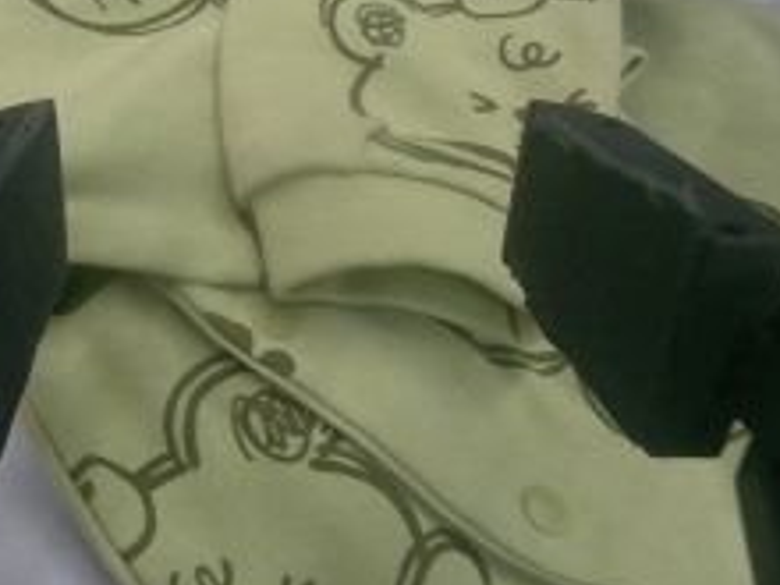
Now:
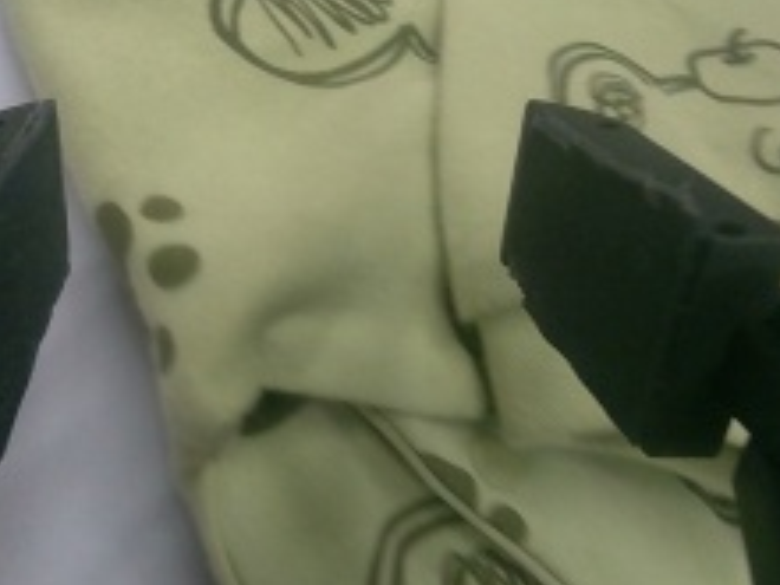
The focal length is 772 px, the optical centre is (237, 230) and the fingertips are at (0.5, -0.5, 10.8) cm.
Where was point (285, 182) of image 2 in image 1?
[79, 104]
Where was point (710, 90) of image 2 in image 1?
[469, 11]
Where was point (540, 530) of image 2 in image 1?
[309, 367]
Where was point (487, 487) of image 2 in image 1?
[263, 337]
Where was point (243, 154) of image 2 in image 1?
[45, 86]
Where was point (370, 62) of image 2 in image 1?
[173, 14]
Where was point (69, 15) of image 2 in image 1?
out of view
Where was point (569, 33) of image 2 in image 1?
out of view
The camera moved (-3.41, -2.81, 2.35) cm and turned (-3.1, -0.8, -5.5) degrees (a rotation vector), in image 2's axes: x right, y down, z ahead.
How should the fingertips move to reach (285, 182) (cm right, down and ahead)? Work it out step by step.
Same point in image 1: (79, 104)
Lens distortion: small
Corrected for the turn = (79, 104) rotated by (3.1, 0.8, 5.5) degrees = (103, 47)
Shift in x = 103 - 285 = -182 px
Pixels from centre = 103 - 237 = -134 px
Depth = (focal length * move right - pixels from centre * move ahead) / shift = (772 * (-3.41) - (-134) * 2.35) / (-182) = (-2632.52 - (-314.9)) / (-182) = -2317.62 / (-182) = 12.7 cm
Right of the camera = (x - centre x) * depth / focal length = (285 - 237) * 12.7 / 772 = 0.8 cm
Down from the camera = (y - centre y) * depth / focal length = (182 - 230) * 12.7 / 772 = -0.8 cm
From the fingertips = (right, down, depth) - fingertips = (0.8, -0.8, 12.7) - (0.5, -0.5, 10.8) = (0.3, -0.3, 1.9) cm
If I closed now, would that point be between the fingertips? no
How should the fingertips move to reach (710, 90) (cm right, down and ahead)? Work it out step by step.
Same point in image 1: (469, 11)
Lens distortion: small
Corrected for the turn = (469, 11) rotated by (3.1, 0.8, 5.5) degrees = (507, -11)
Shift in x = 507 - 710 = -203 px
Pixels from centre = 507 - 237 = 270 px
Depth = (focal length * move right - pixels from centre * move ahead) / shift = (772 * (-3.41) - 270 * 2.35) / (-203) = (-2632.52 - 634.5) / (-203) = -3267.02 / (-203) = 16.1 cm
Right of the camera = (x - centre x) * depth / focal length = (710 - 237) * 16.1 / 772 = 9.9 cm
Down from the camera = (y - centre y) * depth / focal length = (90 - 230) * 16.1 / 772 = -2.9 cm
From the fingertips = (right, down, depth) - fingertips = (9.9, -2.9, 16.1) - (0.5, -0.5, 10.8) = (9.4, -2.4, 5.3) cm
If I closed now, would that point be between the fingertips? no
